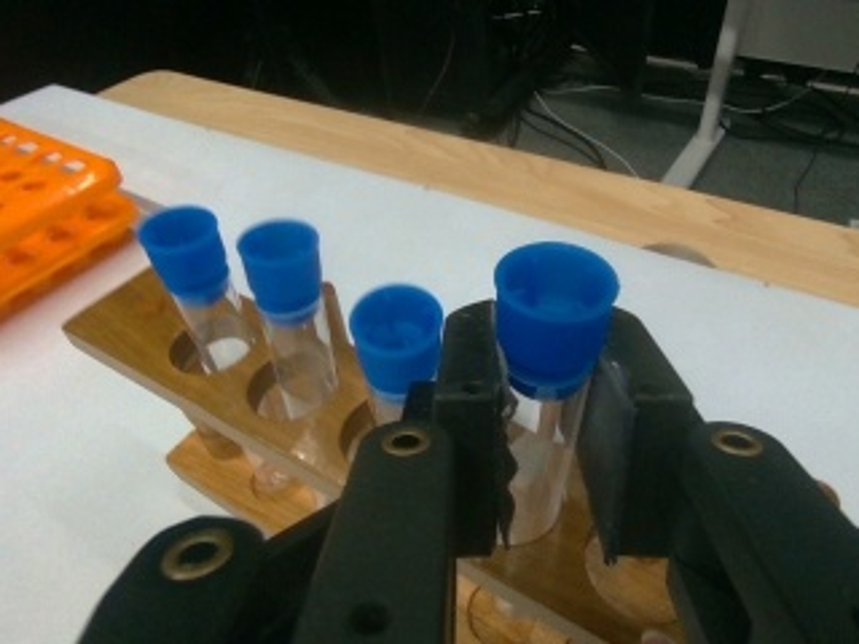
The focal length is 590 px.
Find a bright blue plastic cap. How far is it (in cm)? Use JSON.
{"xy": [178, 234], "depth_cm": 12.9}
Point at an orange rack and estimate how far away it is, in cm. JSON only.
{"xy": [20, 207], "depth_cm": 28.1}
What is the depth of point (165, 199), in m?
0.37
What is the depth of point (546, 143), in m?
1.68
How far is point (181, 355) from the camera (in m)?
0.16
